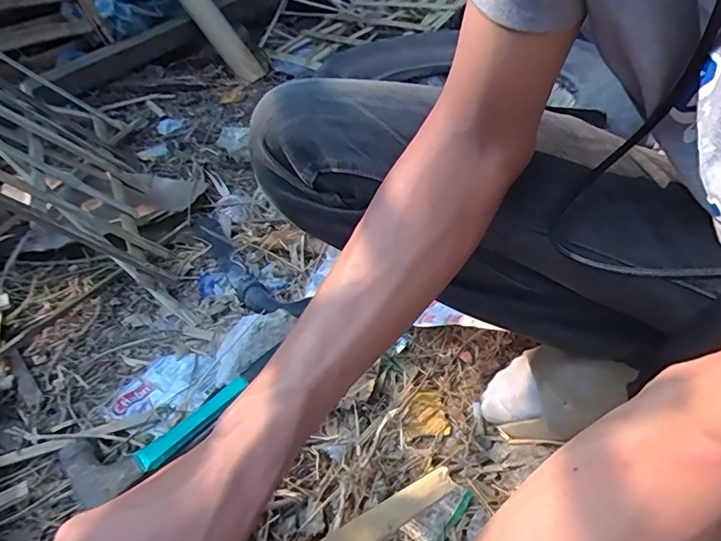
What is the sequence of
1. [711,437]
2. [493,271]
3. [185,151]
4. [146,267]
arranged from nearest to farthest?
1. [711,437]
2. [493,271]
3. [146,267]
4. [185,151]

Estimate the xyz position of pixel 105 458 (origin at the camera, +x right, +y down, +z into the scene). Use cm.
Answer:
(-24.3, 18.1, 48.3)

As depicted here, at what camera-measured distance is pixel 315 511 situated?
430mm

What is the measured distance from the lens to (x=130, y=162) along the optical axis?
3.293 feet

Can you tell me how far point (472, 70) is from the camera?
28.0cm

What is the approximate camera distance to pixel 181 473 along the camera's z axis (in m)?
0.268

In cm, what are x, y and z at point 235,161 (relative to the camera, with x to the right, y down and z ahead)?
(-24.4, -21.6, 97.0)

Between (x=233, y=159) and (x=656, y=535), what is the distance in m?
0.915

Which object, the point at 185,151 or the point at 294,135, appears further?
the point at 185,151

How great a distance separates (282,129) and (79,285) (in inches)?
19.51

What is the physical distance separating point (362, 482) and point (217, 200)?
2.126ft

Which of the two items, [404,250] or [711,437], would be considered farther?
[404,250]

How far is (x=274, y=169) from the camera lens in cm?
37.1

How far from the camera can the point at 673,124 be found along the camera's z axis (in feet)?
0.889

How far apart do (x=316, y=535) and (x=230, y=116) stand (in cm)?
96.1

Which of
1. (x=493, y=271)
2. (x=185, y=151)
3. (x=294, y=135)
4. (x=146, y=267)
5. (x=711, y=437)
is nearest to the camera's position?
(x=711, y=437)

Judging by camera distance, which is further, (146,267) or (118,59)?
(118,59)

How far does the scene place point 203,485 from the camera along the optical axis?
257mm

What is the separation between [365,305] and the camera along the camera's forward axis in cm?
28.4

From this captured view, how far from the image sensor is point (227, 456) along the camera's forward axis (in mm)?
264

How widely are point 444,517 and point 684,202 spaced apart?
1.065 ft

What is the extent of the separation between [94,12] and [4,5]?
17.1 cm

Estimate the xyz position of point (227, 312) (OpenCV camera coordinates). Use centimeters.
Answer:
(-17.5, 5.6, 65.9)
